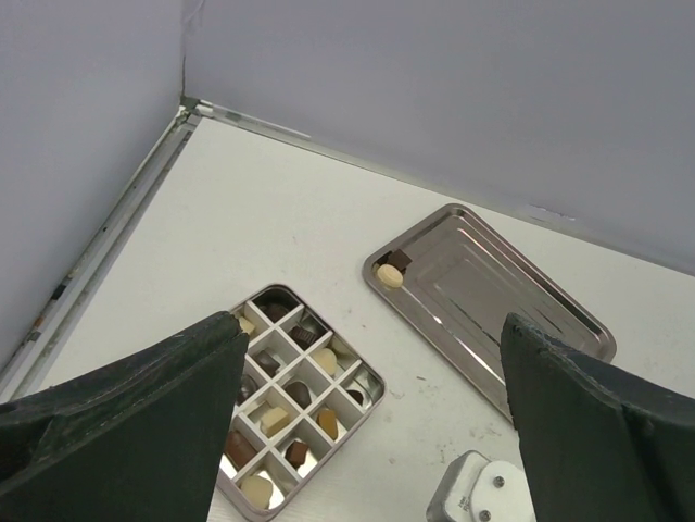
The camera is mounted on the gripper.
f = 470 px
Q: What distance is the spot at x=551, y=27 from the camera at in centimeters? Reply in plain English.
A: Relative to the camera, the spot at x=551, y=27 sits at a depth of 61.1 centimeters.
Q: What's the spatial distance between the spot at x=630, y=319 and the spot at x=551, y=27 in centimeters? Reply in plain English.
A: The real-world distance between the spot at x=630, y=319 and the spot at x=551, y=27 is approximately 47.1 centimeters.
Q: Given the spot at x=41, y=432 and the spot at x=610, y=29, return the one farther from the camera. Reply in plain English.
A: Between the spot at x=41, y=432 and the spot at x=610, y=29, the object deeper in the scene is the spot at x=610, y=29.
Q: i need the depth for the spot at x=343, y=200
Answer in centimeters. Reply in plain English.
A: Measured from the camera, the spot at x=343, y=200 is 73.8 centimeters away.
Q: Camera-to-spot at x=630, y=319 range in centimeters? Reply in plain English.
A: From the viewpoint of this photo, the spot at x=630, y=319 is 73.9 centimeters away.
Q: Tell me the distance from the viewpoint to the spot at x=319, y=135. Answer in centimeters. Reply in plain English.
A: The estimated depth of the spot at x=319, y=135 from the camera is 81.6 centimeters.
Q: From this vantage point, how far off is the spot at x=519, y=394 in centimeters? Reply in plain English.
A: The z-distance from the camera to the spot at x=519, y=394 is 12.3 centimeters.
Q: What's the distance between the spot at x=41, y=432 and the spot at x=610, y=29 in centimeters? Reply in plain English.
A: Measured in 3D, the distance from the spot at x=41, y=432 to the spot at x=610, y=29 is 73.8 centimeters.
